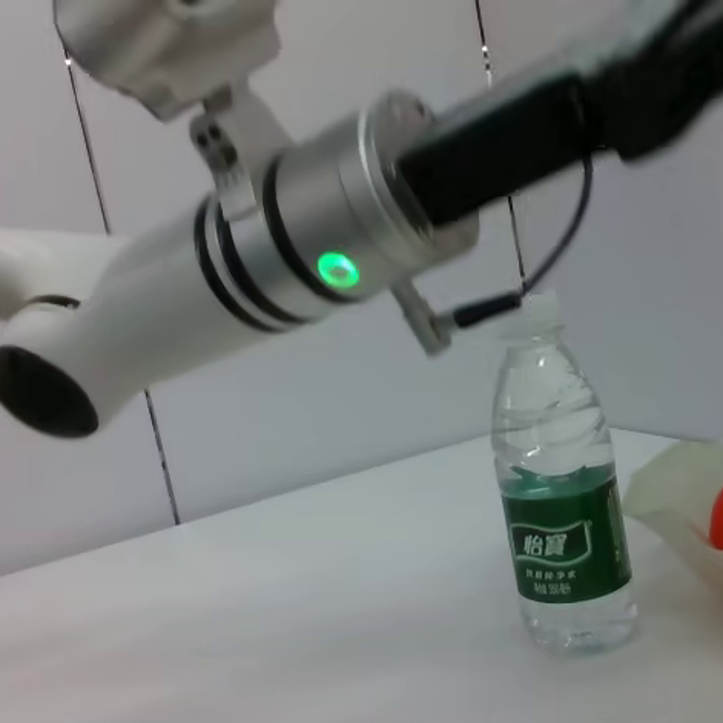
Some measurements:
**How long is the bottle at column 564, row 508 (mm)?**
The maximum extent of the bottle at column 564, row 508 is roughly 156 mm.

**Ignore everything else; how wide is the bottle at column 564, row 508 (mm)?**
The bottle at column 564, row 508 is roughly 56 mm across.

**please estimate depth for the bottle at column 564, row 508
Give it in mm.**
The range from the camera to the bottle at column 564, row 508 is 442 mm.

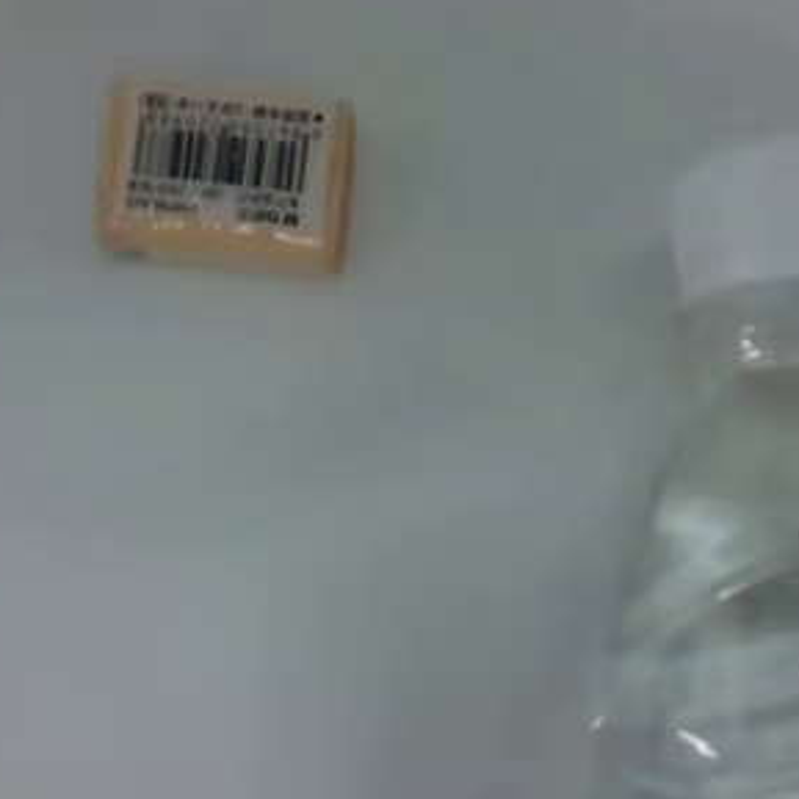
**How long is the eraser at column 225, row 175 (mm)?**
The maximum extent of the eraser at column 225, row 175 is roughly 32 mm.

**Ignore everything else; how wide is the eraser at column 225, row 175 (mm)?**
The eraser at column 225, row 175 is roughly 22 mm across.

**please estimate depth for the eraser at column 225, row 175
Give it in mm.**
The range from the camera to the eraser at column 225, row 175 is 213 mm.

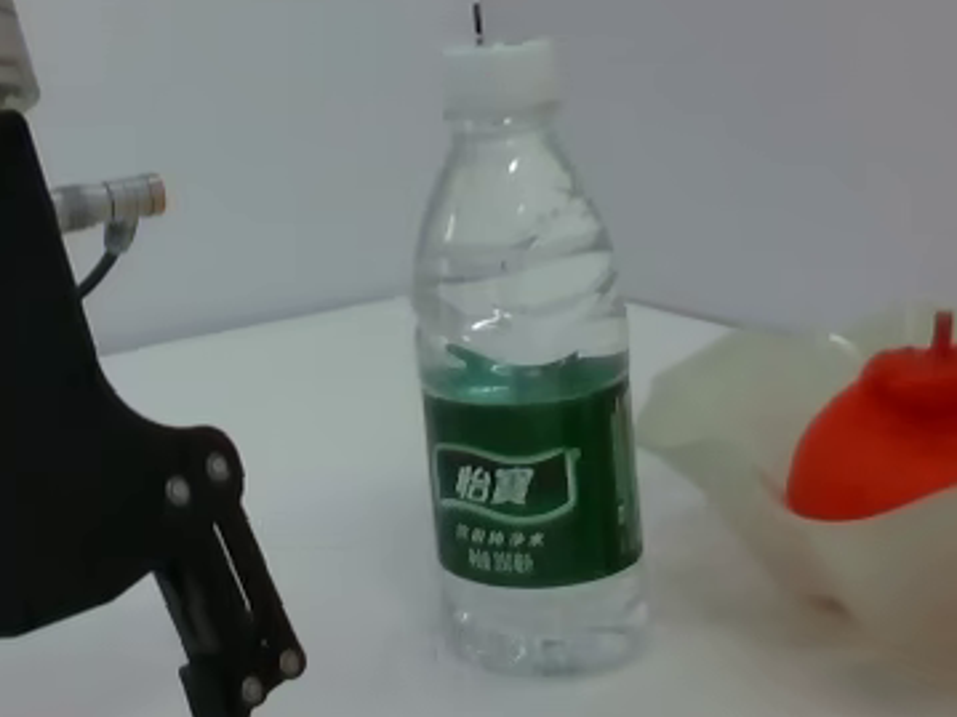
**please estimate depth for the bottle at column 529, row 387
Give it in mm.**
The range from the camera to the bottle at column 529, row 387 is 434 mm.

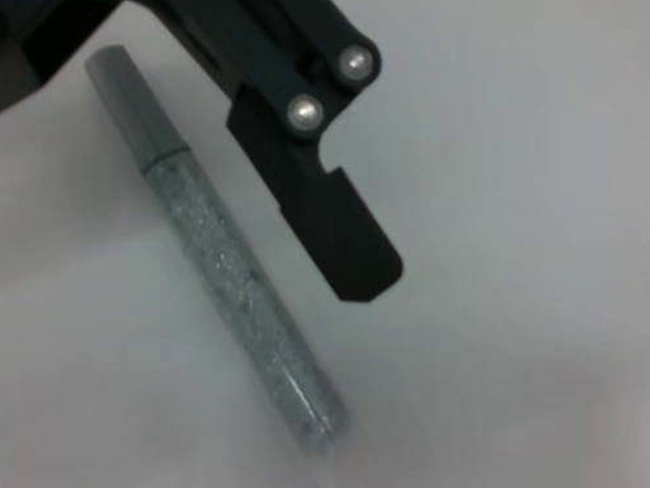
**please estimate depth for the tube at column 222, row 273
Give it in mm.**
The range from the camera to the tube at column 222, row 273 is 191 mm.

